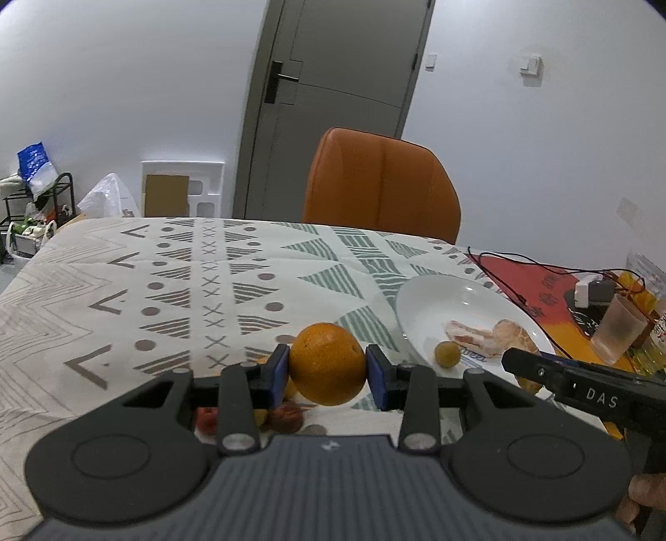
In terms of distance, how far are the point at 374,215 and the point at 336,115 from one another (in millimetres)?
988

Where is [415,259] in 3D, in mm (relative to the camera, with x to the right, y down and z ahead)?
(136, -28, 477)

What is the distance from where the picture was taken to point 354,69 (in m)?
1.371

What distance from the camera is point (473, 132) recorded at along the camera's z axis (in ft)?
3.642

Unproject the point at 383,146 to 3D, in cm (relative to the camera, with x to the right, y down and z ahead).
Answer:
(14.5, -35.7, 78.1)

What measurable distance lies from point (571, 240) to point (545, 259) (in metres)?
0.122

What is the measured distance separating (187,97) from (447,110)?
1278 millimetres

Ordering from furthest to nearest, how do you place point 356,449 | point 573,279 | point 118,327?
1. point 573,279
2. point 118,327
3. point 356,449

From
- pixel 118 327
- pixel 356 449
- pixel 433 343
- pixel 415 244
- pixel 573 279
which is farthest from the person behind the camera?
pixel 573 279

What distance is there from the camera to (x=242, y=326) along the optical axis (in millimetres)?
274

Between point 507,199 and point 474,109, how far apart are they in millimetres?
453

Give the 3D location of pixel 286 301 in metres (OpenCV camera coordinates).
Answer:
(-0.045, 0.024, 0.320)

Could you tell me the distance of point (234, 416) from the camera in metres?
0.069

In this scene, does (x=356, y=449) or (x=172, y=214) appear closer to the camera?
(x=356, y=449)

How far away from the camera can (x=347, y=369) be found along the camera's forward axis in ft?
0.400

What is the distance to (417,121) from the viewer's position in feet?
4.898

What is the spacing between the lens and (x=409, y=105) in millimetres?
1547

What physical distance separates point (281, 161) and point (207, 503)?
1678mm

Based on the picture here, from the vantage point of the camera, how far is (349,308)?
0.334m

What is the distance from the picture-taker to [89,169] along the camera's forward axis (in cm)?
124.0

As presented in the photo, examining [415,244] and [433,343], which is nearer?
[433,343]

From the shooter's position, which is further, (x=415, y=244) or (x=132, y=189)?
(x=132, y=189)

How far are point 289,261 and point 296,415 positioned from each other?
0.744ft
